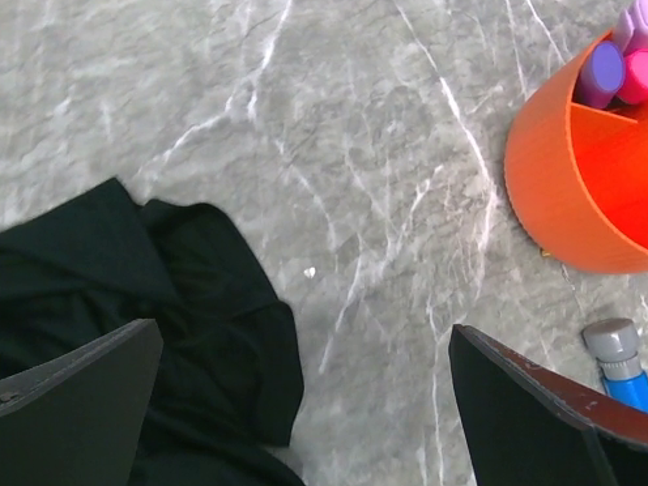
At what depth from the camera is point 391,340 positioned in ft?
1.128

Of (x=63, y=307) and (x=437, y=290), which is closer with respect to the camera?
(x=63, y=307)

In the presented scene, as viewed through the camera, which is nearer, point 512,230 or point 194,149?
point 194,149

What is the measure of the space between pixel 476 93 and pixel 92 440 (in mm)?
355

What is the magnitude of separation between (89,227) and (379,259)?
0.603 ft

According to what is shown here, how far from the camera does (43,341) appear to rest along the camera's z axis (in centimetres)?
27.5

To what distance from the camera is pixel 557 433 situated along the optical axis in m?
0.080

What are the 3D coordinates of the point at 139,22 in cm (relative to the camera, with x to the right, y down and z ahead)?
(-12.5, -14.8, 35.2)

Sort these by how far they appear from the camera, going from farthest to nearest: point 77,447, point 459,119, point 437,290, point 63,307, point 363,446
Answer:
point 459,119
point 437,290
point 363,446
point 63,307
point 77,447

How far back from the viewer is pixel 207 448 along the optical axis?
0.870 feet

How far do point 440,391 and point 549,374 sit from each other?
255 mm

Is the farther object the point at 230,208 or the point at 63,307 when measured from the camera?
the point at 230,208

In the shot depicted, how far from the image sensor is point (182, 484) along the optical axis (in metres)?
0.248

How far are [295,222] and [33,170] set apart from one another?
0.170 m

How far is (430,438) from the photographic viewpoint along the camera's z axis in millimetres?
337

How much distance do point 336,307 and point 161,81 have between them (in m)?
0.191

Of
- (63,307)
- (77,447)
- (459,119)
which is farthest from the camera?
(459,119)

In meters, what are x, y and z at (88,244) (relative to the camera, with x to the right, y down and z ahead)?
(-0.135, 0.001, 0.292)

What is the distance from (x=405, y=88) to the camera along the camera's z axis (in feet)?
1.229

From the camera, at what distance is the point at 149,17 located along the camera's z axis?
35.3 centimetres

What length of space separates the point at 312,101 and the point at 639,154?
20.5 centimetres

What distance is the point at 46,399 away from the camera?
0.087m

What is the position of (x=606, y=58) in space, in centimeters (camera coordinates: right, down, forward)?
(14.0, -9.2, 25.7)
